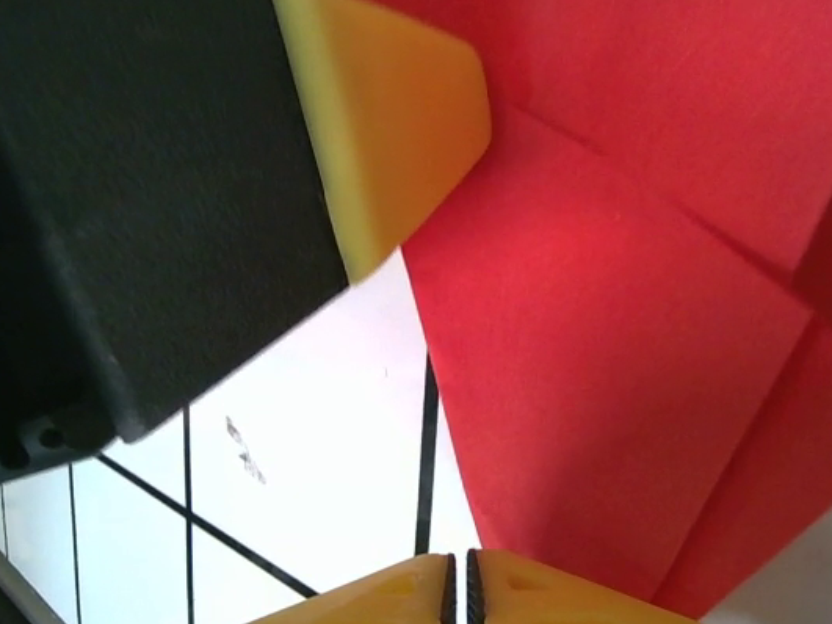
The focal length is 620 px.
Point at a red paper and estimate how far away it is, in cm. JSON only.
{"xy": [608, 347], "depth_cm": 9.9}
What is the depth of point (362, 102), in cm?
7.4
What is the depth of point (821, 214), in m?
0.08
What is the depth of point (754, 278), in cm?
8.5
